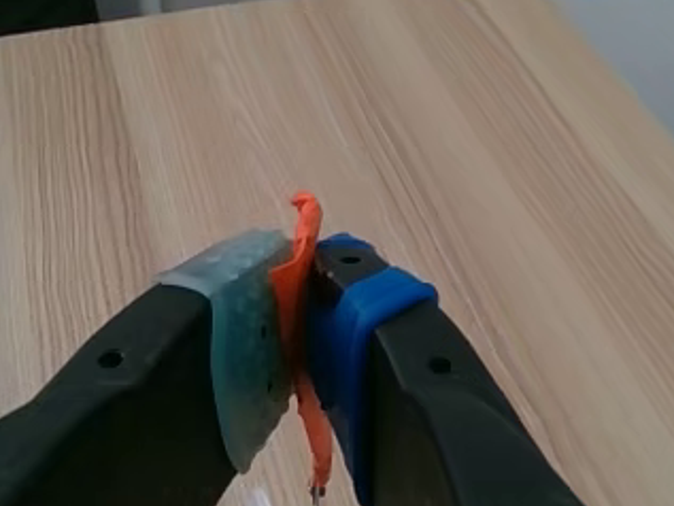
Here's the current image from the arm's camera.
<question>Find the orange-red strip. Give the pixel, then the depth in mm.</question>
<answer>(298, 296), 119 mm</answer>
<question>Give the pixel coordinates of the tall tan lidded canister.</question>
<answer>Tall tan lidded canister not visible</answer>
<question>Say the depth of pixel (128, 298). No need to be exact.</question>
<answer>507 mm</answer>
